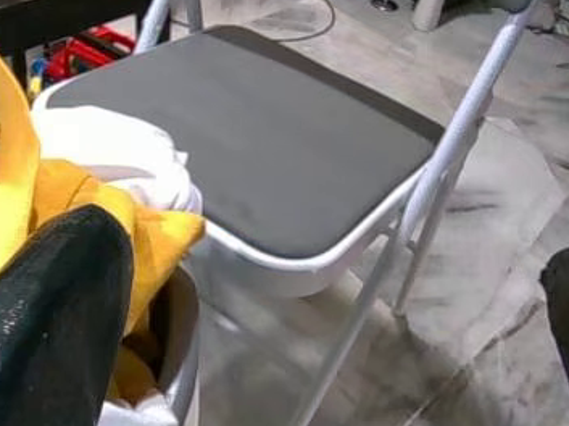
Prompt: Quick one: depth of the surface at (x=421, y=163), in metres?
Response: 0.763

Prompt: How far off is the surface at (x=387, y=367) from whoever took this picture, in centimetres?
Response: 103.6

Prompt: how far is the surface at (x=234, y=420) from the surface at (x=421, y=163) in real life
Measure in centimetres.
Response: 45.6

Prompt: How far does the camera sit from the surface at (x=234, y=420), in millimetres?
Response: 932

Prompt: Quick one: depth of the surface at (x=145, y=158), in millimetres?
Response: 378

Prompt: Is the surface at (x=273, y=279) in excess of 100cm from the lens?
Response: no

